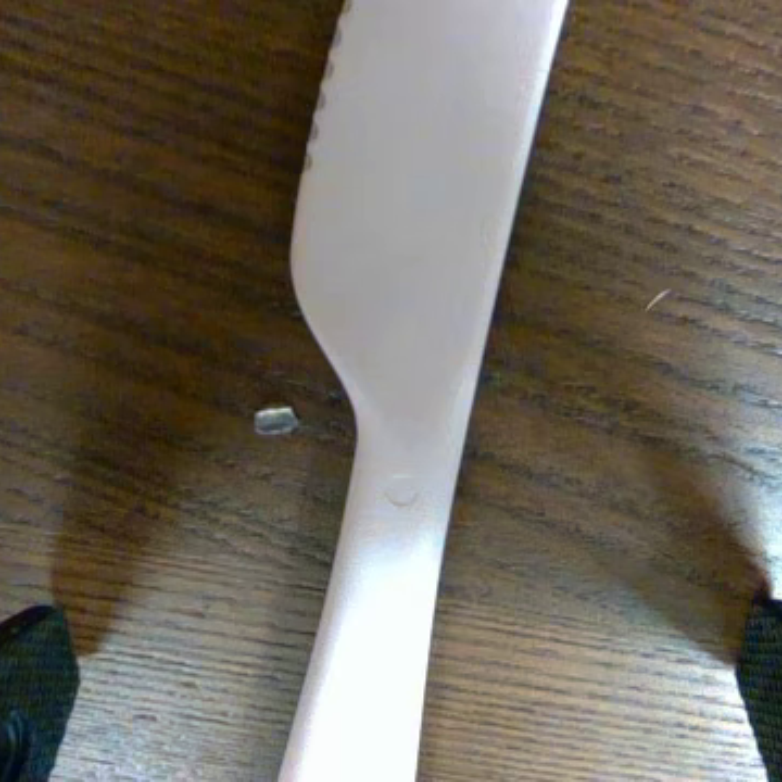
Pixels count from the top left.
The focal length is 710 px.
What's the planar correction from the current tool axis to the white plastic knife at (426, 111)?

Right: 0.1 inches; up: 2.6 inches

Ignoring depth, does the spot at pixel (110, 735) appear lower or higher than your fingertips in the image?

Lower

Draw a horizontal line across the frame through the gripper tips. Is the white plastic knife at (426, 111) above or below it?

Above

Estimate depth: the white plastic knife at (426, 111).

2.8 inches

